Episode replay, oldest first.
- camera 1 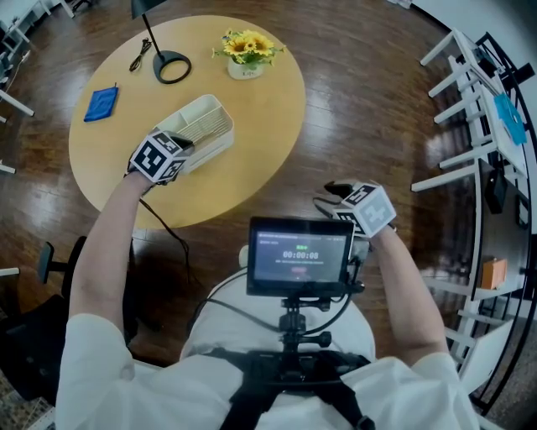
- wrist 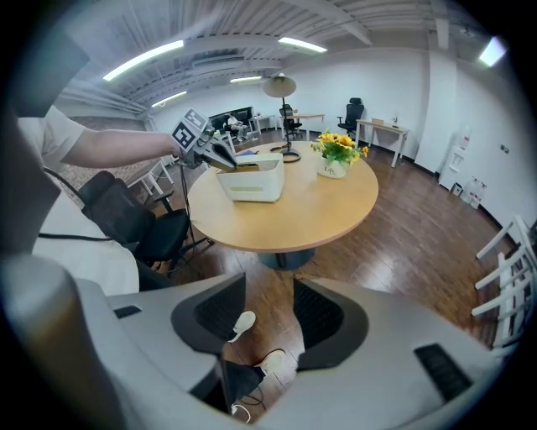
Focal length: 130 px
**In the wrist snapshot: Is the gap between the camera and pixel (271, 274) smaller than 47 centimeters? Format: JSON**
{"answer": false}

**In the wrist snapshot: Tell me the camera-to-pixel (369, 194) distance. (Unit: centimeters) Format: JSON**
{"answer_cm": 39.0}

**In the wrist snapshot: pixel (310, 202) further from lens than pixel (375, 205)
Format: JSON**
{"answer": false}

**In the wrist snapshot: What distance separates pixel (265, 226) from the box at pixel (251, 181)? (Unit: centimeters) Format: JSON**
{"answer_cm": 14.1}

